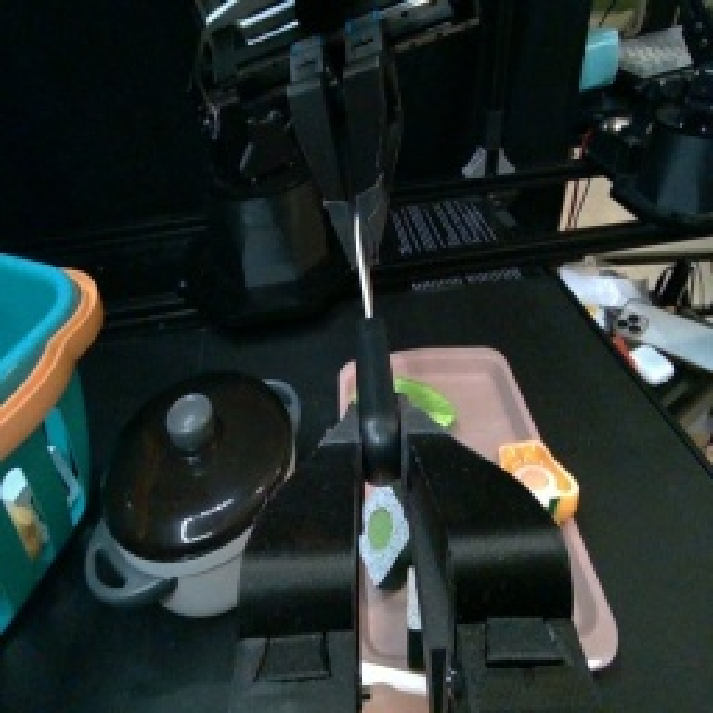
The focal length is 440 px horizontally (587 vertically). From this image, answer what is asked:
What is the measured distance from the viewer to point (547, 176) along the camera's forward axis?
59.6 centimetres

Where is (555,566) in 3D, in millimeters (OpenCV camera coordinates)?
(33, 26, 72)

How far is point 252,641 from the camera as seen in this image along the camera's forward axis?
69 millimetres

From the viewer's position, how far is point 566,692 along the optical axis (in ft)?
0.205

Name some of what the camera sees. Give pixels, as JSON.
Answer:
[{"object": "basket", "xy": [32, 419]}]

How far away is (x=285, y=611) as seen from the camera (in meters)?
0.069

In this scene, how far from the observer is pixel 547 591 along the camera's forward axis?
0.072 m

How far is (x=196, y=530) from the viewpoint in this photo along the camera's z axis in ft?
0.702

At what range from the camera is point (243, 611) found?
0.068m

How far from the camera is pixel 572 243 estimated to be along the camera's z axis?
47.5 centimetres
